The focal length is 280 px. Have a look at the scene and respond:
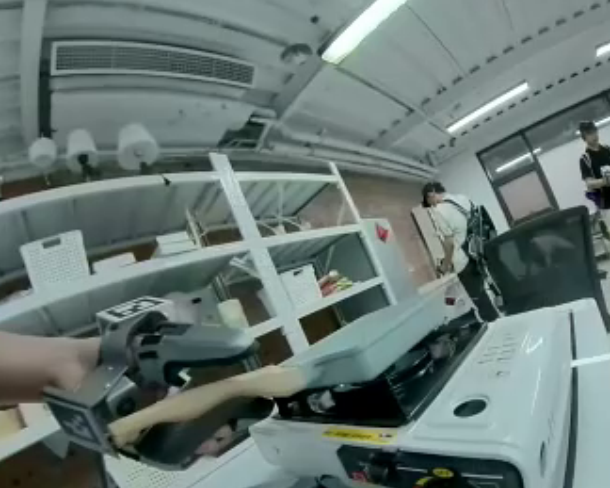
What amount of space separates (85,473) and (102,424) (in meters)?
1.465

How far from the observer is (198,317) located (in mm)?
1183

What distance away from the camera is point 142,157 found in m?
1.443

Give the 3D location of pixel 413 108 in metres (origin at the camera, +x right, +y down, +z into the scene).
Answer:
(1.364, -1.835, 3.657)

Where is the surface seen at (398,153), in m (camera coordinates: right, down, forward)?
(1.496, -1.537, 4.702)

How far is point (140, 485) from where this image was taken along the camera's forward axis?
2.181 ft

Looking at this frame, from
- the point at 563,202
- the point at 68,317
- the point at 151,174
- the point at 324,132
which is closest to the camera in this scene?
the point at 68,317

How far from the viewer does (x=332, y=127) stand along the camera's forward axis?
359.7 cm

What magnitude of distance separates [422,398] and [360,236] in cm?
209.8

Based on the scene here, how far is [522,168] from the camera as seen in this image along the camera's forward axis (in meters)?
4.596

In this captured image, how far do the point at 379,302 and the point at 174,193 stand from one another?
5.394 feet

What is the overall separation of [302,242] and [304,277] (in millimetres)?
263

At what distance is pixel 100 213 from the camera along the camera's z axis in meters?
1.291

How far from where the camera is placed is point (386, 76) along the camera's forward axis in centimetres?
303.5

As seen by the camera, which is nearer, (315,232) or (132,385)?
(132,385)

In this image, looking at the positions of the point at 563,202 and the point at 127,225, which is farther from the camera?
the point at 563,202

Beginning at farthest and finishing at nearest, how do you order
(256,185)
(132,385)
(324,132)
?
(324,132) → (256,185) → (132,385)

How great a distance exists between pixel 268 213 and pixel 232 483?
6.743 feet

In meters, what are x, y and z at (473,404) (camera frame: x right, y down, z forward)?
(0.116, 0.102, 0.152)

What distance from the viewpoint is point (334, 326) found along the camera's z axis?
2.450 metres

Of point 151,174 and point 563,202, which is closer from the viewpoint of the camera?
point 151,174

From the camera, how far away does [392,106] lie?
360.4 centimetres

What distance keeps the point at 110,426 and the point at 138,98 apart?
79.98 inches
